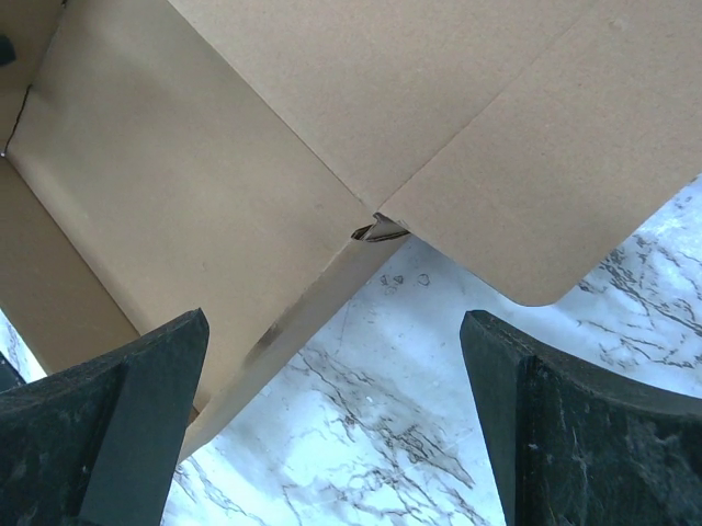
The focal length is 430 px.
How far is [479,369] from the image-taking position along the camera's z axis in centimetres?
13.2

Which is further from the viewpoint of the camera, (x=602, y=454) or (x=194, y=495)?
(x=194, y=495)

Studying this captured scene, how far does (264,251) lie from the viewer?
0.228 meters

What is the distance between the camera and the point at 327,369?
228 mm

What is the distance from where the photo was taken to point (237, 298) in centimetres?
23.9

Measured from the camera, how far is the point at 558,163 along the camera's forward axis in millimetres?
115

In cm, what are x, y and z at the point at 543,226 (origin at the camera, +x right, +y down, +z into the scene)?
(5.2, -1.1, 11.8)

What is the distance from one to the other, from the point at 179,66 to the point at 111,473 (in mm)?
218

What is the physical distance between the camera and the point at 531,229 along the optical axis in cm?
12.0

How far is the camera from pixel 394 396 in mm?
214

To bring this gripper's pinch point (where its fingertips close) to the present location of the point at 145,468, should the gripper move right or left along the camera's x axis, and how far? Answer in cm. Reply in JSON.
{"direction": "left", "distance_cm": 4.3}

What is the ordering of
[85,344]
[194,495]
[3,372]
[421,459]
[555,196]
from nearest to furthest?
[555,196] < [421,459] < [85,344] < [194,495] < [3,372]

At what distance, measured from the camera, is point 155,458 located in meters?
0.108

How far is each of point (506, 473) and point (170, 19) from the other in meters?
0.266

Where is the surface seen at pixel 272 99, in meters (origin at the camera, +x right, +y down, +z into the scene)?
(-0.028, -0.058, 0.149)

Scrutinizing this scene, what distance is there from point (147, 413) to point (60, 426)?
0.032 metres

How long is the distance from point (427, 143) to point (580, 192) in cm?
4.5

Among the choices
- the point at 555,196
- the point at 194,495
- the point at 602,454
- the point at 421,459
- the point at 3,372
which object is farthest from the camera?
the point at 3,372

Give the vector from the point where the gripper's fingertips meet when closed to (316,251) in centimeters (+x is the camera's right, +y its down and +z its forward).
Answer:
(-1.1, -2.5, 6.6)

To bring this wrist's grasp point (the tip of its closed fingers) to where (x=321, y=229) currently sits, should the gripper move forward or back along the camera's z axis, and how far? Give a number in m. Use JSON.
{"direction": "forward", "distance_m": 0.063}

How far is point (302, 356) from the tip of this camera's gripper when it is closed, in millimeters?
91

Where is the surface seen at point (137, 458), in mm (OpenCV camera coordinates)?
(-50, 45, 100)

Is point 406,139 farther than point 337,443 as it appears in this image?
No

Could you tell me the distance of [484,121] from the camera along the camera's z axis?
0.122m

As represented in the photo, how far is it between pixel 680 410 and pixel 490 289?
0.413 ft
